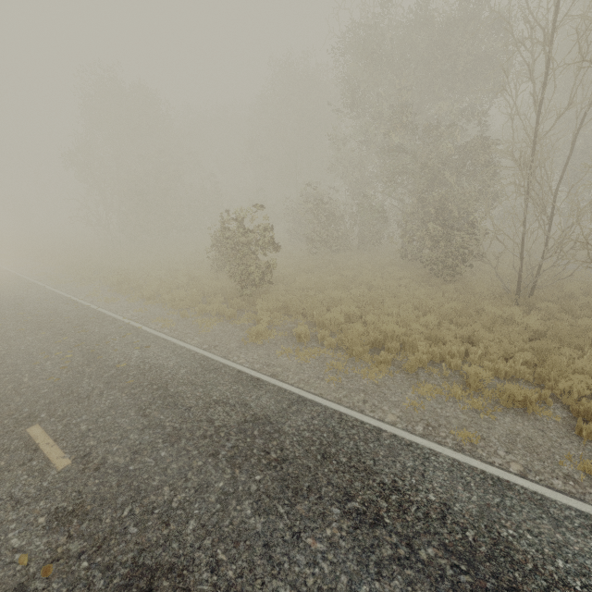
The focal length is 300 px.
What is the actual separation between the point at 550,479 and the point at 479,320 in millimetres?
5922

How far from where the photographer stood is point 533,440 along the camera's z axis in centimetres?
524

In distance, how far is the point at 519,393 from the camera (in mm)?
5785

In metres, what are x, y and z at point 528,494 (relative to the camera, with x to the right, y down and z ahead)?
(3.26, 2.78, 4.14)

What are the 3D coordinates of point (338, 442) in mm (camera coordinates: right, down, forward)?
(713, 2484, 5016)

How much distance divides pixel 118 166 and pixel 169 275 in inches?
571

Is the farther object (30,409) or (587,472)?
(30,409)

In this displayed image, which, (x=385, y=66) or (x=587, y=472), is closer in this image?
(x=587, y=472)

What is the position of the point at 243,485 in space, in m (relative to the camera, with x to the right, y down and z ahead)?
(-0.75, 2.71, 4.25)

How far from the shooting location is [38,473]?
448 cm

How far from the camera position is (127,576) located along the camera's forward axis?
3.23 meters

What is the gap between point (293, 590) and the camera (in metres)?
3.10

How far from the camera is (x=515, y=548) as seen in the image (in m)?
3.48

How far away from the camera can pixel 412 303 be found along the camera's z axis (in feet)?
37.9

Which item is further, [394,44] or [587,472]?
[394,44]

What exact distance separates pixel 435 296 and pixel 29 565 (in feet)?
40.5

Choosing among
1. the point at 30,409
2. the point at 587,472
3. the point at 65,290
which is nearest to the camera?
the point at 587,472

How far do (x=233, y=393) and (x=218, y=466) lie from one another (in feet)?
6.08

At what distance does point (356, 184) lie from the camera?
19.9m

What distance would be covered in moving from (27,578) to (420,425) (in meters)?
5.85

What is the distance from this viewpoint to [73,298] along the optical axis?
12.7 m

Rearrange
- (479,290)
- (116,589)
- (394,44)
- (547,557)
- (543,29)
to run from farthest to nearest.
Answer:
(394,44) > (479,290) > (543,29) > (547,557) > (116,589)

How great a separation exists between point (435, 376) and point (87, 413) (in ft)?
24.6
